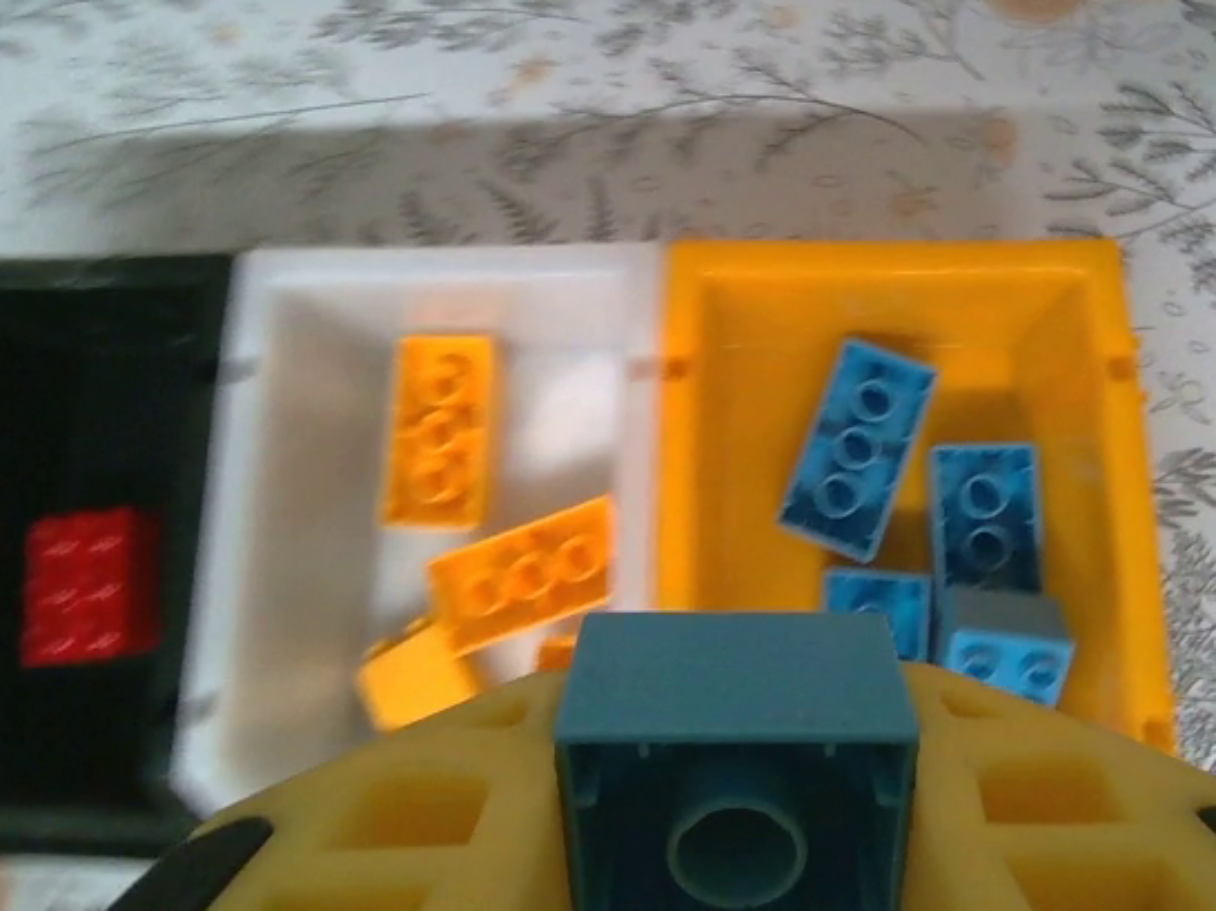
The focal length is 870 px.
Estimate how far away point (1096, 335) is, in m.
0.222
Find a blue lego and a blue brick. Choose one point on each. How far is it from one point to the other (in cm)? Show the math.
Blue lego: pixel (838, 500), depth ~ 27.3 cm
Blue brick: pixel (983, 506), depth ~ 26.9 cm
Difference in the image plane ~ 4.5 cm
Depth difference = 27.3 - 26.9 = 0.4 cm
Total distance = sqrt(difference in the image plane**2 + depth difference**2) = sqrt(4.5**2 + 0.4**2) = 4.5 cm
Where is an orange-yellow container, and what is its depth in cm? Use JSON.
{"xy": [1016, 321], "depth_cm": 26.3}
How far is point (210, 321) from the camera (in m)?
0.241
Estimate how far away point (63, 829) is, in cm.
25.3
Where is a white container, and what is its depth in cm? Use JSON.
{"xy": [304, 578], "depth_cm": 25.6}
